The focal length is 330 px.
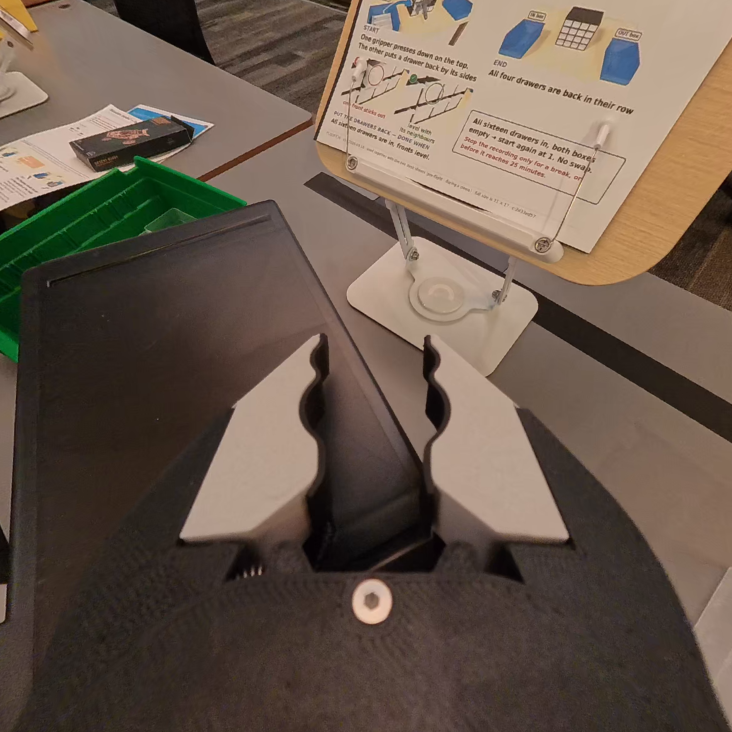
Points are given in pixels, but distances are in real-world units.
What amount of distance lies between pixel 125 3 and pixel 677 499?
2.000 m

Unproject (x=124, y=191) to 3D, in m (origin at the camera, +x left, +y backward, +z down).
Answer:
(0.337, -0.484, -0.243)

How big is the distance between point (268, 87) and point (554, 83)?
2.775 meters

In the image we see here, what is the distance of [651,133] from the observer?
229 millimetres

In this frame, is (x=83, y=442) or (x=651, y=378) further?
(x=651, y=378)

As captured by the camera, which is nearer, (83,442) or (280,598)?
(280,598)

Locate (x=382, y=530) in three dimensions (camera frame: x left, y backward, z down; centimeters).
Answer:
(-0.6, -12.4, 6.2)

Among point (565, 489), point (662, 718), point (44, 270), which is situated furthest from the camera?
point (44, 270)

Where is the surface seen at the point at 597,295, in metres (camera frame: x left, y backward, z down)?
(-0.318, -0.448, -0.094)

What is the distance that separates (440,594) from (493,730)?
0.048 ft

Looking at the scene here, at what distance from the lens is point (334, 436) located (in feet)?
0.466

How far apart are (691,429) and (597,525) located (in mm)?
425

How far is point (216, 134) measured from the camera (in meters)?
0.703

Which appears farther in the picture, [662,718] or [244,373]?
[244,373]

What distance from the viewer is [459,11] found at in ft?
0.900

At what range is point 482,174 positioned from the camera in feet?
0.922

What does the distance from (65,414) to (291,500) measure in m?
0.144

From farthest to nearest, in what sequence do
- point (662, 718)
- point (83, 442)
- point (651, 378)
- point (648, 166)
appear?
1. point (651, 378)
2. point (648, 166)
3. point (83, 442)
4. point (662, 718)

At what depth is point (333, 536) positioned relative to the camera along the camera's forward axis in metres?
0.124

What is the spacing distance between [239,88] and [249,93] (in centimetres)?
4.2

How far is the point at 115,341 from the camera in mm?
169

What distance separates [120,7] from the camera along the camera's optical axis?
48.23 inches

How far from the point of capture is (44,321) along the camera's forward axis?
17.8 cm
